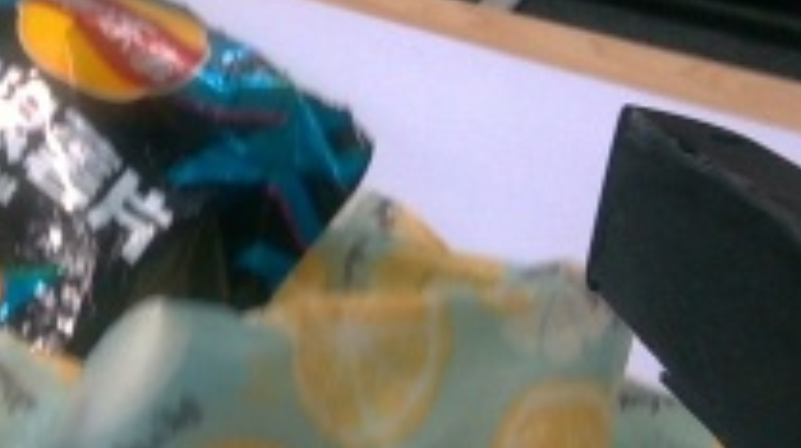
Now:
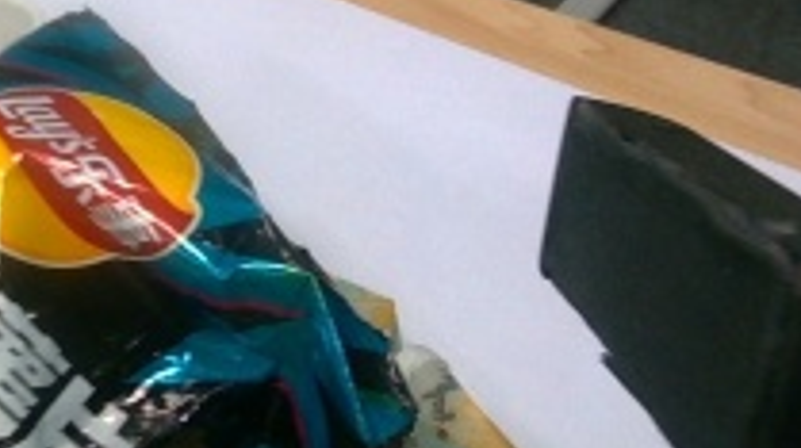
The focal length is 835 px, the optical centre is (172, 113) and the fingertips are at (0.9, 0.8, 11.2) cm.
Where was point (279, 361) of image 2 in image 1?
[267, 167]
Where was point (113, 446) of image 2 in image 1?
[158, 216]
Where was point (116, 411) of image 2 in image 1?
[158, 194]
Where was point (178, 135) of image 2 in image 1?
[181, 12]
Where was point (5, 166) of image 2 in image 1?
[65, 27]
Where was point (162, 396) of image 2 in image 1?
[188, 191]
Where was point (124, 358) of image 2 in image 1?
[158, 163]
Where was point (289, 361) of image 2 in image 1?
[275, 165]
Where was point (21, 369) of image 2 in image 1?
[87, 162]
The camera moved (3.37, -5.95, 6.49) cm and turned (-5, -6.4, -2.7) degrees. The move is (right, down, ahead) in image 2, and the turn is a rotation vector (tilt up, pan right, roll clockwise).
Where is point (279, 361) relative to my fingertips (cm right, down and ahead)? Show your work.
In image 1: (267, 167)
Lens distortion: small
Without the rotation = (267, 167) rotated by (5, 6.4, 2.7) degrees = (362, 101)
Disparity in y = 101 - 361 = -260 px
Pixels from centre = 101 - 113 = -12 px
Depth = (focal length · move down - pixels from centre · move ahead) / disparity = (835 · (-5.95) - (-12) · 6.49) / (-260) = (-4968.25 - (-77.88)) / (-260) = -4890.37 / (-260) = 18.8 cm
Right of the camera = (x - centre x) · depth / focal length = (279 - 172) · 18.8 / 835 = 2.4 cm
Down from the camera = (y - centre y) · depth / focal length = (361 - 113) · 18.8 / 835 = 5.6 cm
From the fingertips = (right, down, depth) - fingertips = (2.4, 5.6, 18.8) - (0.9, 0.8, 11.2) = (1.5, 4.8, 7.6) cm
Between the fingers? no
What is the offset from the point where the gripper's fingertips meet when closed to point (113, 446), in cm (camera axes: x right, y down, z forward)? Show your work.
In image 1: (158, 216)
Lens distortion: small
Without the rotation = (158, 216) rotated by (5, 6.4, 2.7) degrees = (248, 144)
Disparity in y = 144 - 446 = -302 px
Pixels from centre = 144 - 113 = 31 px
Depth = (focal length · move down - pixels from centre · move ahead) / disparity = (835 · (-5.95) - 31 · 6.49) / (-302) = (-4968.25 - 201.19) / (-302) = -5169.44 / (-302) = 17.1 cm
Right of the camera = (x - centre x) · depth / focal length = (113 - 172) · 17.1 / 835 = -1.2 cm
Down from the camera = (y - centre y) · depth / focal length = (446 - 113) · 17.1 / 835 = 6.8 cm
From the fingertips = (right, down, depth) - fingertips = (-1.2, 6.8, 17.1) - (0.9, 0.8, 11.2) = (-2.1, 6.0, 5.9) cm
Between the fingers? no
